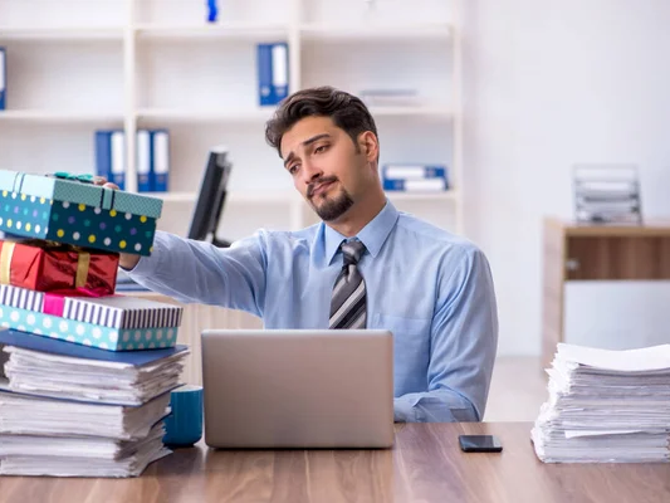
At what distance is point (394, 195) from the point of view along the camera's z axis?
562 centimetres

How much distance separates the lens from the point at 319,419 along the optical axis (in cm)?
178

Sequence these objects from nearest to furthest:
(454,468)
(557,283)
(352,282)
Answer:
(454,468) < (352,282) < (557,283)

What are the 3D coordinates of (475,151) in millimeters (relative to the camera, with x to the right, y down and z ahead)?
(759, -539, 5989)

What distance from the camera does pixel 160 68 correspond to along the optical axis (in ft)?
19.3

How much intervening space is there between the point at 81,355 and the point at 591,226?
12.8 ft

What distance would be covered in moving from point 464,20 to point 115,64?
188cm

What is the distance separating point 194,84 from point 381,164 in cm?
108

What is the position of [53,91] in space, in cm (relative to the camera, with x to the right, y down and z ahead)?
(-149, -85, 589)

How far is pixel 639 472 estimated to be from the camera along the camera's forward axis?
170 cm

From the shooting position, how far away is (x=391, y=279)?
7.74ft

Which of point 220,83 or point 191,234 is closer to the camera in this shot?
point 191,234

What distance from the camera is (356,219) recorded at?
2.41m

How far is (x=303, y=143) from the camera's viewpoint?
237 centimetres

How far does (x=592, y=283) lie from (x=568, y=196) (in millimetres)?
493

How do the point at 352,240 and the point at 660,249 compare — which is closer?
the point at 352,240

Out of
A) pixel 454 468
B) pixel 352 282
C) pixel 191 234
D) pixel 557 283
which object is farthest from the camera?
pixel 557 283

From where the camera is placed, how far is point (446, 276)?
7.72 ft

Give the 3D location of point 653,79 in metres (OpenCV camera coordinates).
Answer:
(1.71, -0.92, 5.97)

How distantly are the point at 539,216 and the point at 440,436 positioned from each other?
14.0ft

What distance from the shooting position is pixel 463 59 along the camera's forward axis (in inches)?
235

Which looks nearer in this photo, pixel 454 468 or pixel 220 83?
pixel 454 468

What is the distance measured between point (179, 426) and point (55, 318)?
304mm
